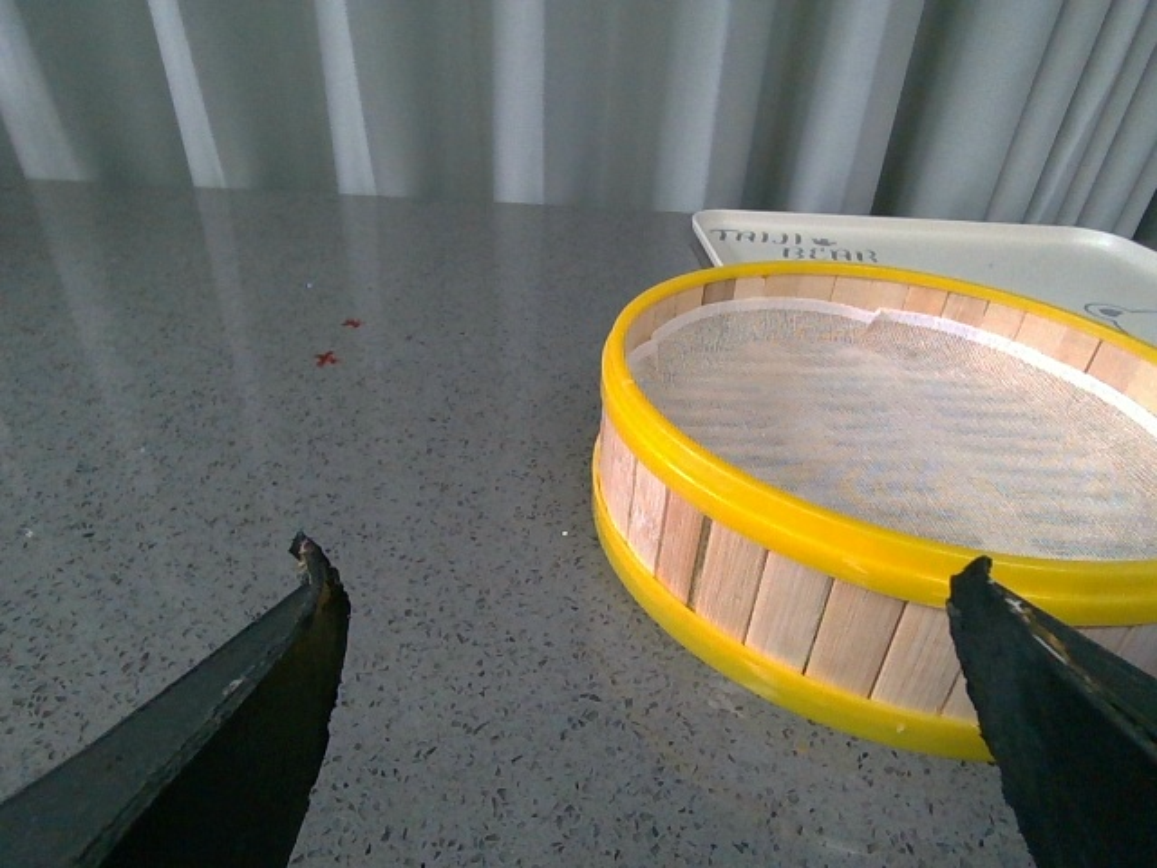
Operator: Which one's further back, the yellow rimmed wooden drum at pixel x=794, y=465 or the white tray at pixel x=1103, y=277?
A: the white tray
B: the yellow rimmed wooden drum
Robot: A: the white tray
